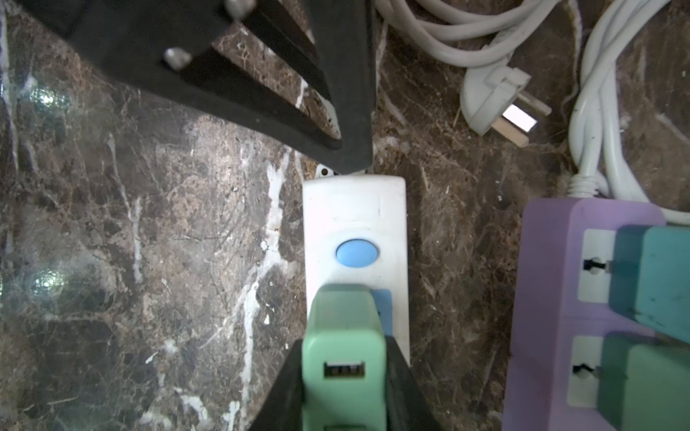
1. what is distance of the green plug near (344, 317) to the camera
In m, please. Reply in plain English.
The range from the camera to the green plug near (344, 317) is 0.081 metres.
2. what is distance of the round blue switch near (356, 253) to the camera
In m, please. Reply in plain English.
The range from the camera to the round blue switch near (356, 253) is 0.114 metres.
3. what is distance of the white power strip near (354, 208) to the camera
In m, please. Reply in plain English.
The range from the camera to the white power strip near (354, 208) is 0.115 metres.
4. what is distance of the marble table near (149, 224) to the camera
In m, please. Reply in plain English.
The range from the camera to the marble table near (149, 224) is 0.143 metres.
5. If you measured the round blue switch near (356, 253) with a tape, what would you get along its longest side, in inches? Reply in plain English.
The span of the round blue switch near (356, 253) along its longest direction is 0.8 inches.
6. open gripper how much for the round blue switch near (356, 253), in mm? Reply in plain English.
The round blue switch near (356, 253) is approximately 13 millimetres in width.
